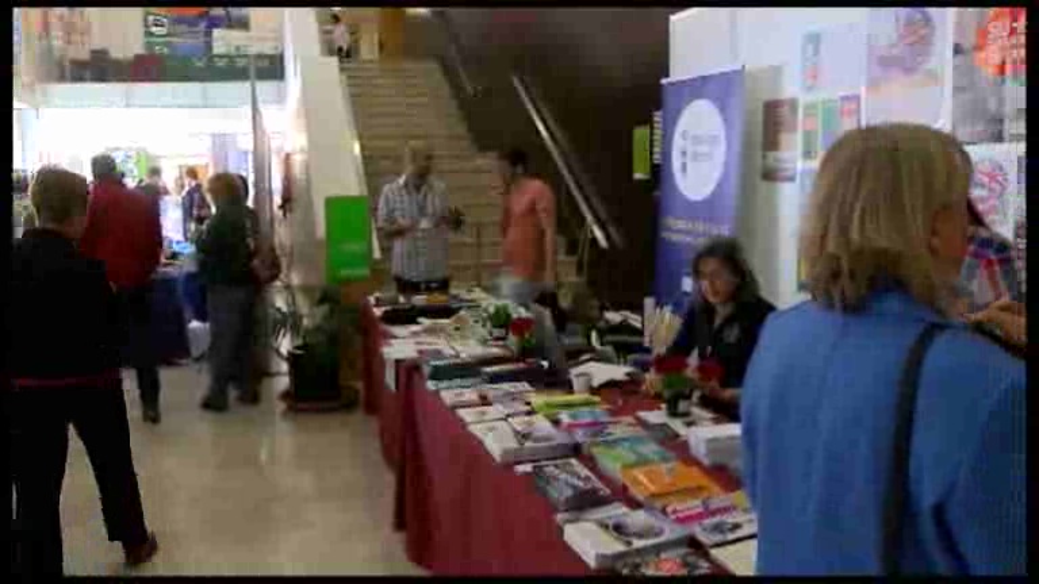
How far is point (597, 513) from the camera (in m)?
1.826
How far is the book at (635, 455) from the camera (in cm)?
212.7
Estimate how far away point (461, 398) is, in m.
2.777
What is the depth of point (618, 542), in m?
1.690
